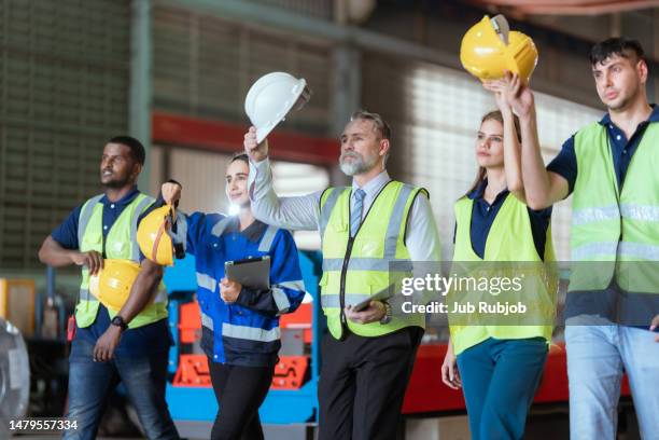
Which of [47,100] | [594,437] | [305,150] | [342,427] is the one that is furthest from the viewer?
[305,150]

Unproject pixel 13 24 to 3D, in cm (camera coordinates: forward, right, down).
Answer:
(2528, -378, -233)

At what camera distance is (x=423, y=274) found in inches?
309

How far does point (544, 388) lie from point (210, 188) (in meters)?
17.8

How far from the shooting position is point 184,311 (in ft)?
42.9

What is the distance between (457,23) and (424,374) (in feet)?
86.9

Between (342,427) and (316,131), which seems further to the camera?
(316,131)

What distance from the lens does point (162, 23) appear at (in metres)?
28.4

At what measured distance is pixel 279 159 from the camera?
104 feet

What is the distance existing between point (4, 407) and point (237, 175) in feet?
6.66

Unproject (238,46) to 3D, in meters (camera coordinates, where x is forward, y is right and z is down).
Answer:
(30.72, -1.32, -2.51)

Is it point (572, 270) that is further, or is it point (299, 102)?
point (299, 102)

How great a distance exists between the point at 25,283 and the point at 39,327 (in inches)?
22.8

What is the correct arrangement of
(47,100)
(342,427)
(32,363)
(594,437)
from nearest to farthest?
(594,437)
(342,427)
(32,363)
(47,100)

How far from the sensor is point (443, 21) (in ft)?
121

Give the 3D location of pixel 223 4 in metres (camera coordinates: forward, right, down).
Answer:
(29.52, -1.48, -3.00)

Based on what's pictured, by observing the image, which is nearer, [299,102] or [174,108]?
[299,102]

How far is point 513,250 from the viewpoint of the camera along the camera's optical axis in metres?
7.54

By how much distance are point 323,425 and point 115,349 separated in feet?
5.81

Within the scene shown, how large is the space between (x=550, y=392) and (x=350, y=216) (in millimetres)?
5034

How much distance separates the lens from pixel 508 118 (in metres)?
6.21

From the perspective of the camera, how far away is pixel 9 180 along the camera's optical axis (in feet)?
83.9

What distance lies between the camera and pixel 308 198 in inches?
335
